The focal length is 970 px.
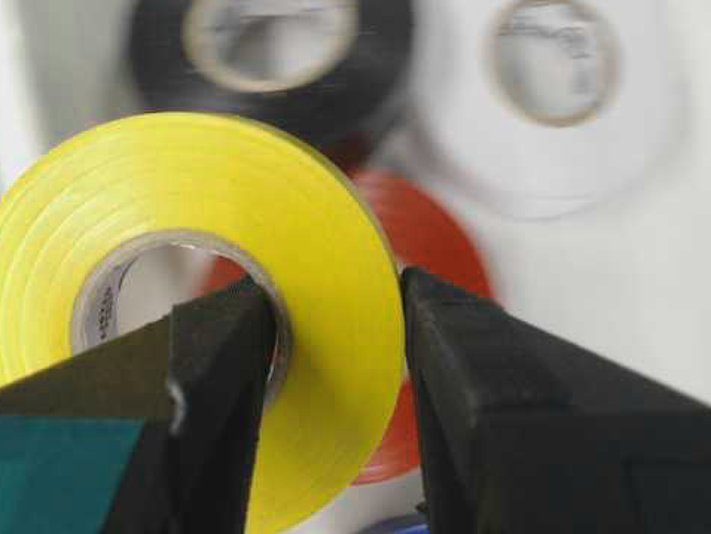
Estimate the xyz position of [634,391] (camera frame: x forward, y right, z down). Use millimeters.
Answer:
(96, 28, 12)

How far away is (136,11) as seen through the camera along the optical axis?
0.745 feet

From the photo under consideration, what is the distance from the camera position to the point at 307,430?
0.138 meters

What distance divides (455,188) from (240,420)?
0.500 ft

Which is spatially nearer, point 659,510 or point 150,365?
point 659,510

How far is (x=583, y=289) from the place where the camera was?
0.264 meters

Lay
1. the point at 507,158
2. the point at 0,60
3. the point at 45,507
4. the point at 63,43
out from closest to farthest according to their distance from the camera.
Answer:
the point at 45,507 < the point at 0,60 < the point at 63,43 < the point at 507,158

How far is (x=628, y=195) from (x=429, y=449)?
16.4 centimetres

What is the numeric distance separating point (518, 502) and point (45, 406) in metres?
0.044

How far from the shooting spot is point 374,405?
0.138 meters

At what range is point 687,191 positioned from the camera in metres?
0.276

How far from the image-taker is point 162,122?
129 millimetres

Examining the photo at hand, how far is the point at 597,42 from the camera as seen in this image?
0.855 feet

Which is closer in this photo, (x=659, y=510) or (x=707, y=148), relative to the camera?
(x=659, y=510)

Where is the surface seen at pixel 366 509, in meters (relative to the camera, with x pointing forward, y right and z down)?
(0.243, 0.003, 0.061)

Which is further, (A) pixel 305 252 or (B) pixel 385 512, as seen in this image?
(B) pixel 385 512

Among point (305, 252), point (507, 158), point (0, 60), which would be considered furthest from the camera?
point (507, 158)

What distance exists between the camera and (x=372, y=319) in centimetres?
13.4

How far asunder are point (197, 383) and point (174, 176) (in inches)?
1.58

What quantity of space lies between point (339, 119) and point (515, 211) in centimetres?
6.5

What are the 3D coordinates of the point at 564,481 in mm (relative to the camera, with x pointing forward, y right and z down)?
(80, 17, 18)

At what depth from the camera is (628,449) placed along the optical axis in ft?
0.272

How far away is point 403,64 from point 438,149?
31mm
